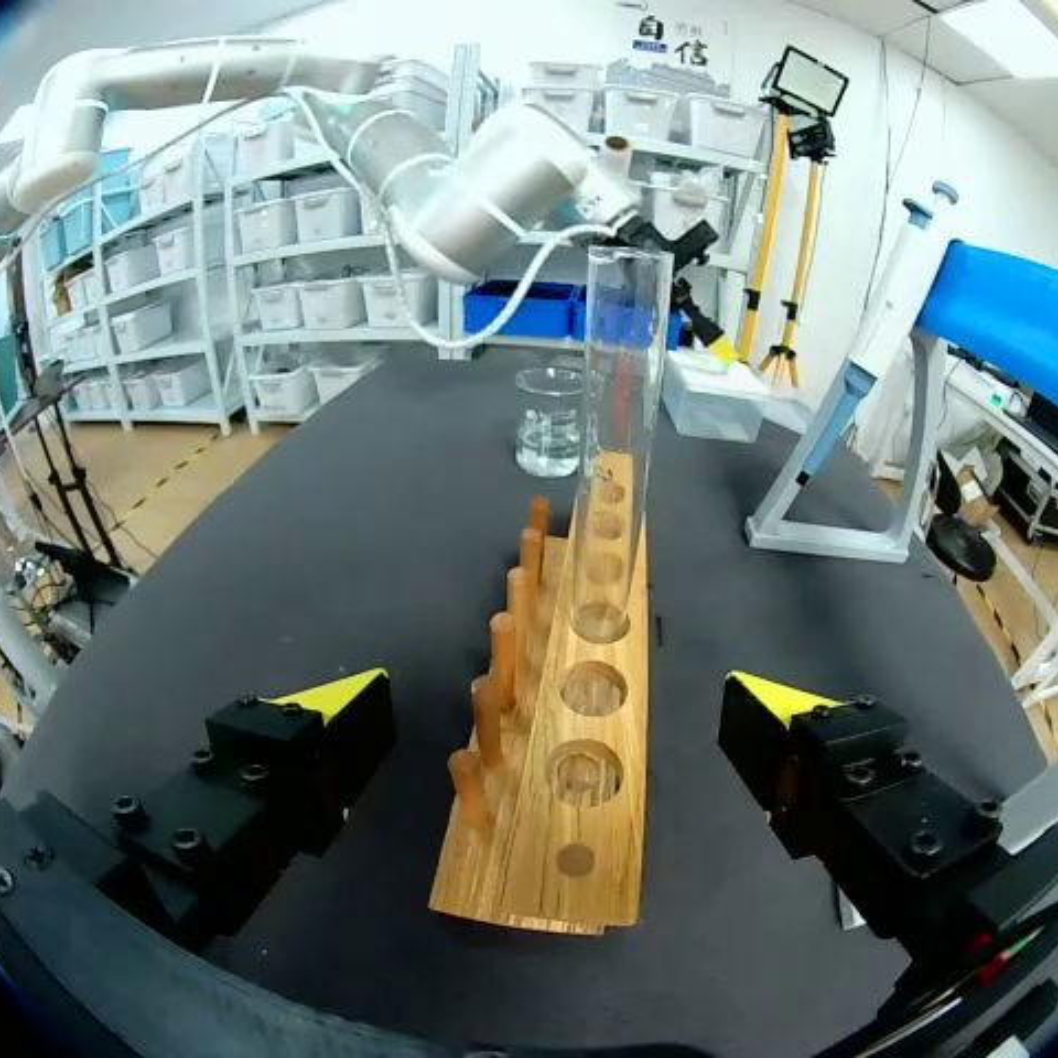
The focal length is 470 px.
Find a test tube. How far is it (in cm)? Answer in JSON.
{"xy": [627, 298], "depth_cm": 9.7}
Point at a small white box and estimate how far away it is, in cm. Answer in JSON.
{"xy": [333, 303], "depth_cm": 169.4}
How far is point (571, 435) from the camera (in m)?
0.400
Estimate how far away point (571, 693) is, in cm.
14.5
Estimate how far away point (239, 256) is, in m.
1.564
